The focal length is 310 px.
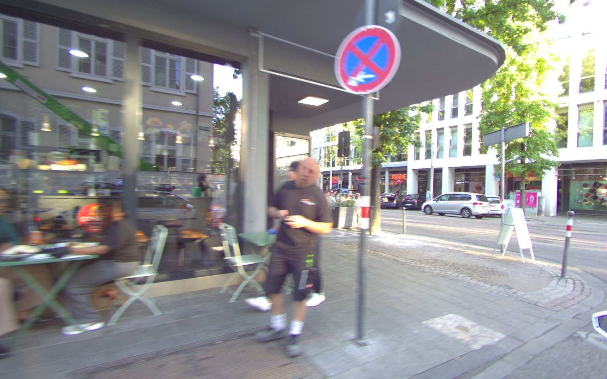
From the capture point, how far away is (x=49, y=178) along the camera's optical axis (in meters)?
8.28

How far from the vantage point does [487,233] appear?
11823mm

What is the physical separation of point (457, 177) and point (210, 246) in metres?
35.6

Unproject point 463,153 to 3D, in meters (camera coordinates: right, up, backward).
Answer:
(14.10, 3.24, -27.81)

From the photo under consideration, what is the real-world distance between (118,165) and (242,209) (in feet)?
5.16

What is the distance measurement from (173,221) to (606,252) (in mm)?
11505

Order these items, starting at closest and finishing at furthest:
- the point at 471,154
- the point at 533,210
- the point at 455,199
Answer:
the point at 455,199 < the point at 533,210 < the point at 471,154

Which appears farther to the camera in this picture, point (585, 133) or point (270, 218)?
point (585, 133)

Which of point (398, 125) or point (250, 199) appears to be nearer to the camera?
point (250, 199)

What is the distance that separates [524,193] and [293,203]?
84.7 feet

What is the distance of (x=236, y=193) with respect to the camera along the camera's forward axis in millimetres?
4376

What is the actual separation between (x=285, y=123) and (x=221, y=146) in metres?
2.36

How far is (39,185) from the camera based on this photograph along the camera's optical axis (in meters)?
7.99

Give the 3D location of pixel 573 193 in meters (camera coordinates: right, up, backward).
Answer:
(20.76, -0.12, -24.09)

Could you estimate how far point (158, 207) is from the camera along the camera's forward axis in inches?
293

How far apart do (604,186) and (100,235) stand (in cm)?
3074

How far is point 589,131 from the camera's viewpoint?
67.2ft

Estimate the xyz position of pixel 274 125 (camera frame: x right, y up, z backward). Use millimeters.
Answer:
(-698, 1447, -7027)

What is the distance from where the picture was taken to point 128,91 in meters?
3.59

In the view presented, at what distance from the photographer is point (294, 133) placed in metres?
7.31

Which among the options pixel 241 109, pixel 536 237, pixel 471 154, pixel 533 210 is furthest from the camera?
pixel 471 154

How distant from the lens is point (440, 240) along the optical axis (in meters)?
9.50

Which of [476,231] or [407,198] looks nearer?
[476,231]
